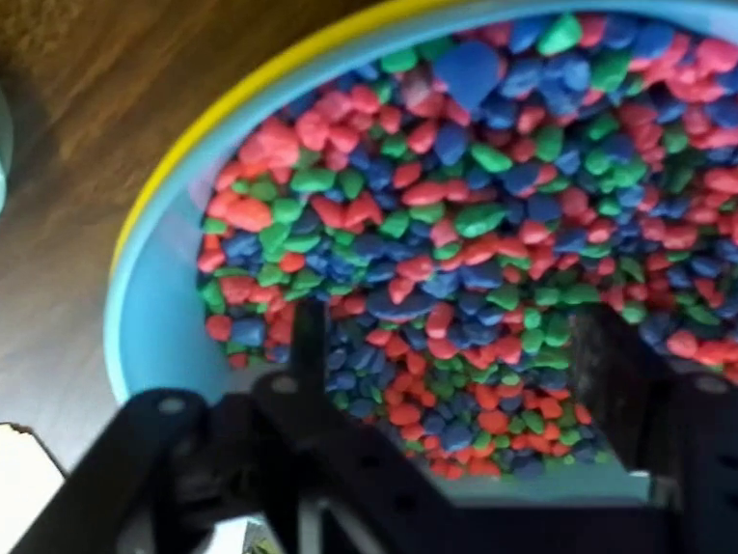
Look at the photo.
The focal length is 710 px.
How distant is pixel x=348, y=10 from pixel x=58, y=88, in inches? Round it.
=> 3 inches
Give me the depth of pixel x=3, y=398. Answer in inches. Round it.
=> 11 inches
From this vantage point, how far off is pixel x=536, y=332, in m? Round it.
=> 0.19 metres
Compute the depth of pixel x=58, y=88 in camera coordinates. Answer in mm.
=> 179 millimetres
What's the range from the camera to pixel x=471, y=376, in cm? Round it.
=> 20 centimetres
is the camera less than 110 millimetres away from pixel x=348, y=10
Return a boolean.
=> false
